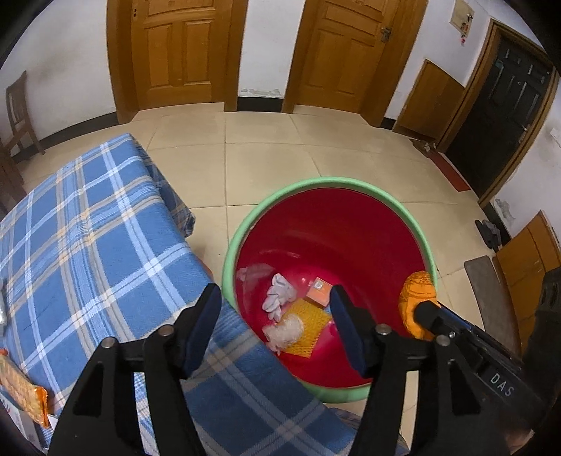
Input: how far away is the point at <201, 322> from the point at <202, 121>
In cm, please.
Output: around 154.9 centimetres
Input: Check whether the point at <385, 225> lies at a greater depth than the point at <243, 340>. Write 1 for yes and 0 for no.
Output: 1
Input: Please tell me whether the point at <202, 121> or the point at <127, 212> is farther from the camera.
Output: the point at <202, 121>
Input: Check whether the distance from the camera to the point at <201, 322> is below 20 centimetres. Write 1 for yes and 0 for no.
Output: 1
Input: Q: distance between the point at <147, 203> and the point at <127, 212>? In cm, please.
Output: around 2.3 centimetres
